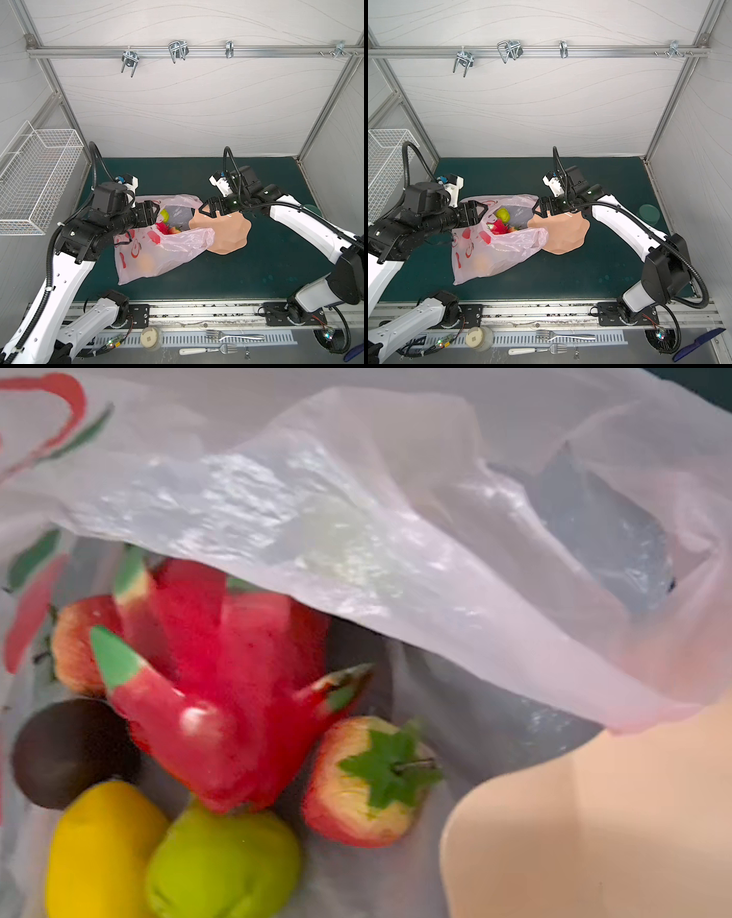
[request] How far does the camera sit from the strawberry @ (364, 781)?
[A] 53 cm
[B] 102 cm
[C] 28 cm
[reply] [C] 28 cm
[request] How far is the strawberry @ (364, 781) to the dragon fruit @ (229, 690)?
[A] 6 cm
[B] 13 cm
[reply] [A] 6 cm
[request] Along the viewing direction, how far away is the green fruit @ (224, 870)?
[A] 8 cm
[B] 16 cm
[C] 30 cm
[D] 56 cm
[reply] [C] 30 cm
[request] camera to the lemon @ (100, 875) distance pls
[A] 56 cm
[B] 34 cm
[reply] [B] 34 cm
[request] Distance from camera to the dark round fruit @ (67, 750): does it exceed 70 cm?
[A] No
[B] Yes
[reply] [A] No
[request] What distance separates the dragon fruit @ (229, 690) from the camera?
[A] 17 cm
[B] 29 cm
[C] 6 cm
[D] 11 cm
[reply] [B] 29 cm
